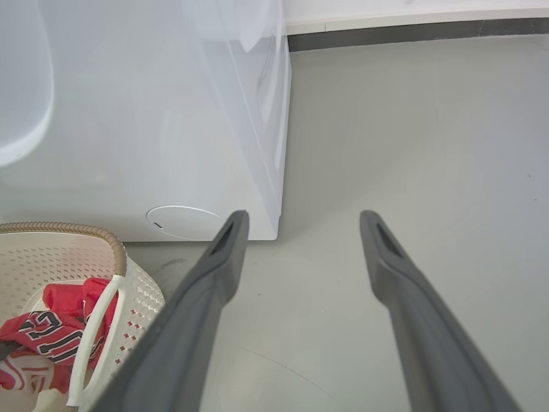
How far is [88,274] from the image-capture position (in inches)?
18.26

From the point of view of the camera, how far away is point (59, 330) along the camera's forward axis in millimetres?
365

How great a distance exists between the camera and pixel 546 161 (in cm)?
45.4

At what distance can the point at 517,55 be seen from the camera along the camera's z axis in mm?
613

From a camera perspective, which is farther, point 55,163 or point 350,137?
point 350,137

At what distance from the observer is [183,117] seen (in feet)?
0.777

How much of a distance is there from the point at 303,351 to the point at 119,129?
0.337 metres

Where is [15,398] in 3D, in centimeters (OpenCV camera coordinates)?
(-28.2, 21.0, 31.2)

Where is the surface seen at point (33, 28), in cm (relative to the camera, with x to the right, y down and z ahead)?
(-16.9, -12.4, 20.0)

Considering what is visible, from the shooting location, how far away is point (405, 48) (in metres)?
0.699

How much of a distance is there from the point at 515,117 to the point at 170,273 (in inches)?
28.26

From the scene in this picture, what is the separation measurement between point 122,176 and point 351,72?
593 millimetres

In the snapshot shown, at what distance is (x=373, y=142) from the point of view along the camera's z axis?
548 millimetres

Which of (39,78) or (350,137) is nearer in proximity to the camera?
(39,78)

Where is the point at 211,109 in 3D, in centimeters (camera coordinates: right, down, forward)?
(-5.0, -7.7, 22.7)

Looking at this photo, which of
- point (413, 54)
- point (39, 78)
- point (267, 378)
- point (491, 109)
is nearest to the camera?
point (39, 78)

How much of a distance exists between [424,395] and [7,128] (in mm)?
397

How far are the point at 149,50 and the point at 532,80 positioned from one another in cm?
77.8

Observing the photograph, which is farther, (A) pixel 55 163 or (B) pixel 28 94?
(A) pixel 55 163

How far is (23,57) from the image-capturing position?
0.222 metres

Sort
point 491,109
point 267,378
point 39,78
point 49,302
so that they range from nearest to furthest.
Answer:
1. point 39,78
2. point 267,378
3. point 49,302
4. point 491,109

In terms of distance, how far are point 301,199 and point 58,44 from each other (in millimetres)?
383

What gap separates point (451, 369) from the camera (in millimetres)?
56
